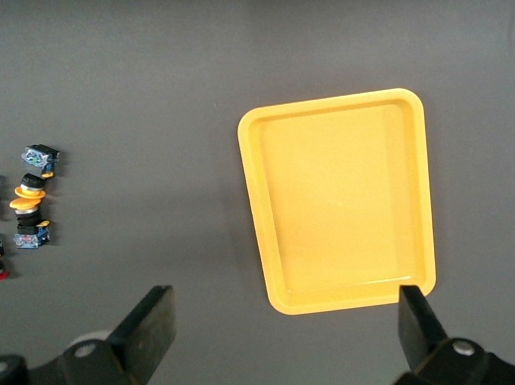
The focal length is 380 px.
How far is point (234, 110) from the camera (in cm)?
57.4
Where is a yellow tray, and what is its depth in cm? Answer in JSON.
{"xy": [332, 102], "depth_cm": 53.6}
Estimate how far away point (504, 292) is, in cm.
63.0
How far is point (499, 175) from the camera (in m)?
0.59
